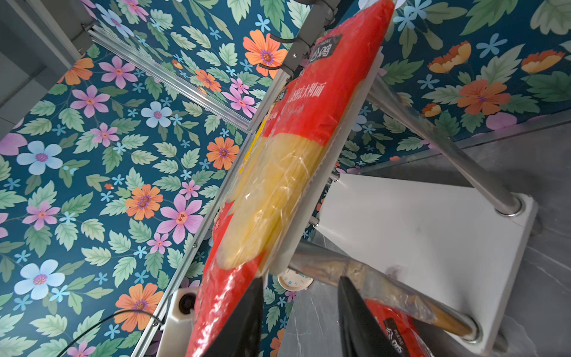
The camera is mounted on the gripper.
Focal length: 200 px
proximity winner point (102, 309) vs point (260, 195): point (260, 195)
point (230, 180) distance to camera (cm): 72.8
camera-to-point (514, 201) distance (cm): 25.6
less depth (point (403, 136) vs point (499, 17)): point (499, 17)
point (171, 166) camera depth (cm): 67.9
